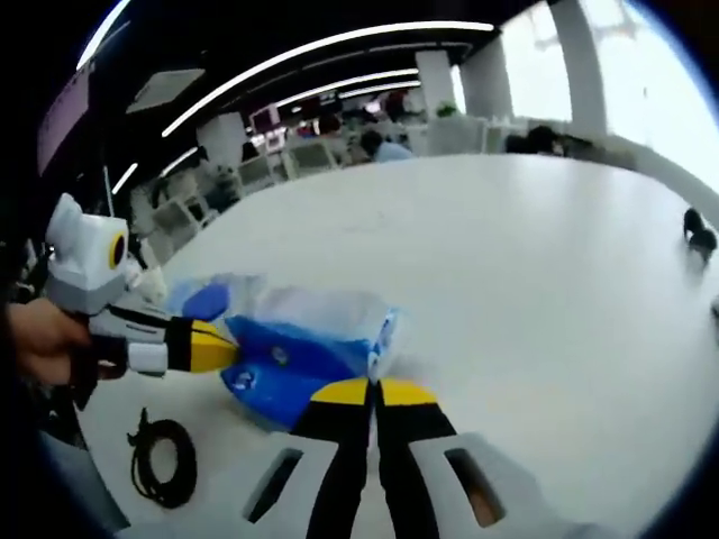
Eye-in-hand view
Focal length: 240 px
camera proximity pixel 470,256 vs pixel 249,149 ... Pixel 470,256
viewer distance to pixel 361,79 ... 4.1 metres
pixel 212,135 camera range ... 3.8 metres
